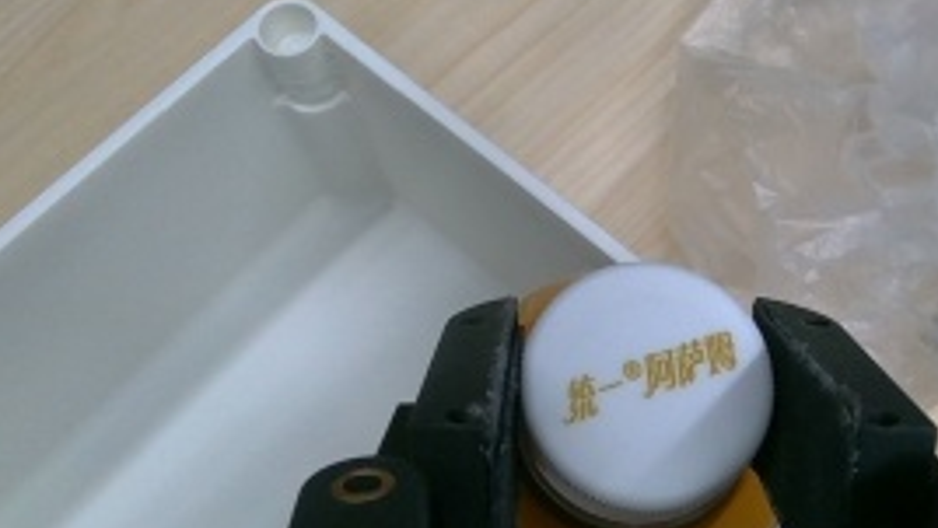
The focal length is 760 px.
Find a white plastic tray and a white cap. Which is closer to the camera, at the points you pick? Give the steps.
White plastic tray: at (166, 351), depth: about 25.3 cm
White cap: at (645, 347), depth: about 9.0 cm
Compare the depths: 9.0 < 25.3
Answer: white cap
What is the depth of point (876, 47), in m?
0.24
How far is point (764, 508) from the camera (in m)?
0.10
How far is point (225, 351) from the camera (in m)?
0.26
